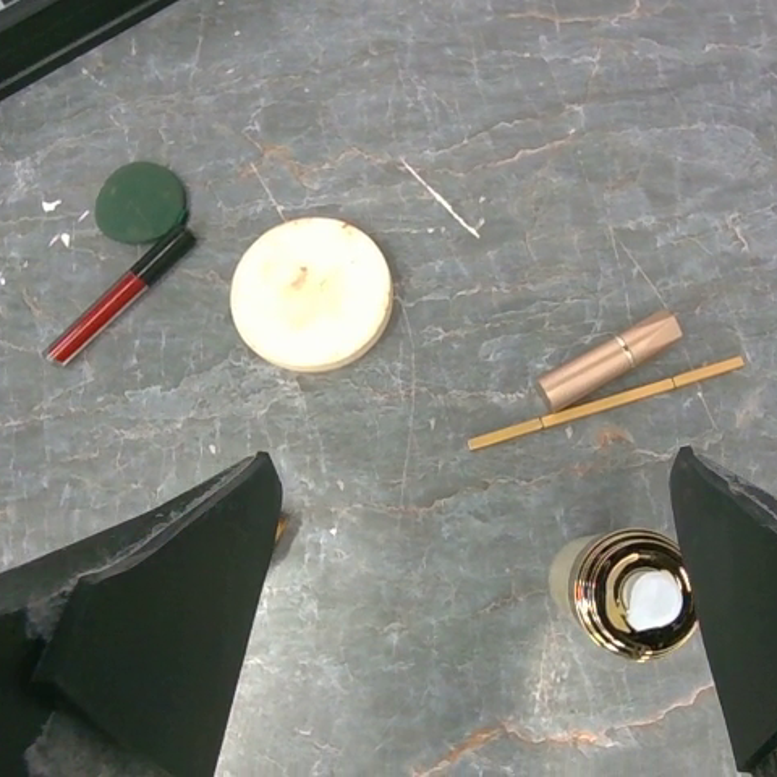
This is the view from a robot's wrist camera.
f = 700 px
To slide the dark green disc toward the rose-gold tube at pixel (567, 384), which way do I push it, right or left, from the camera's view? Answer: right
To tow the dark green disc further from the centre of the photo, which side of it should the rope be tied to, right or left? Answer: left
